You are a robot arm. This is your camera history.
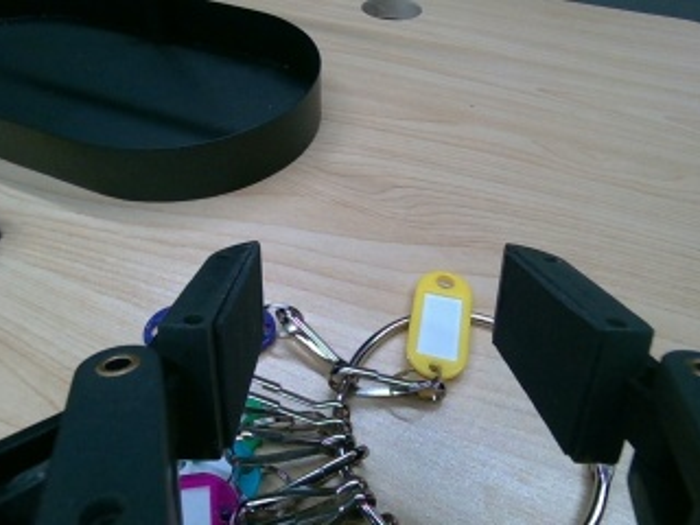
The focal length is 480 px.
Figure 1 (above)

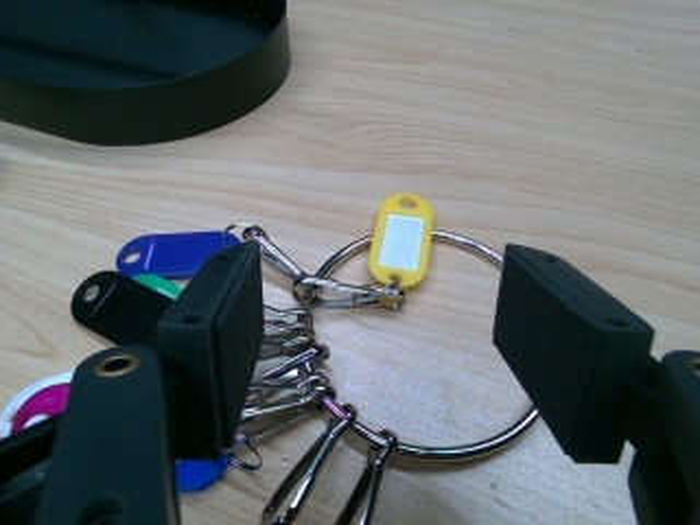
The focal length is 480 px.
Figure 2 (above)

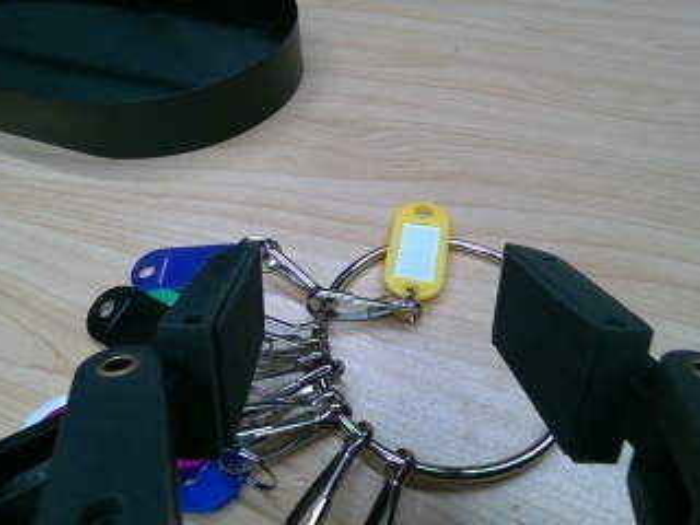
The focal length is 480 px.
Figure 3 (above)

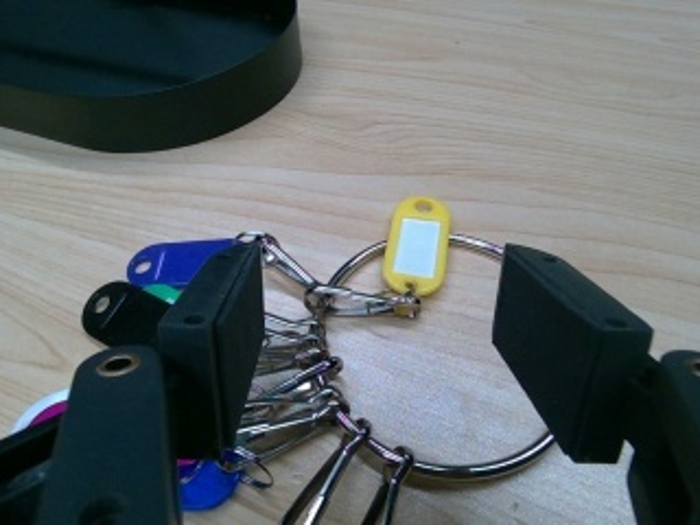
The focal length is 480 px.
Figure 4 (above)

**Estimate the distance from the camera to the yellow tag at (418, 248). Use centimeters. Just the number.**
17.0

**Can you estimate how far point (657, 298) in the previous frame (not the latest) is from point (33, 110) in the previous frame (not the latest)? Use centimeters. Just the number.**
27.3

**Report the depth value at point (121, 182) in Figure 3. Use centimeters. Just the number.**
21.4

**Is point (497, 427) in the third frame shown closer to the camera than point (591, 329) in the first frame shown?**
nope

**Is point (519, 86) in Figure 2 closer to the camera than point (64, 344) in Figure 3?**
nope

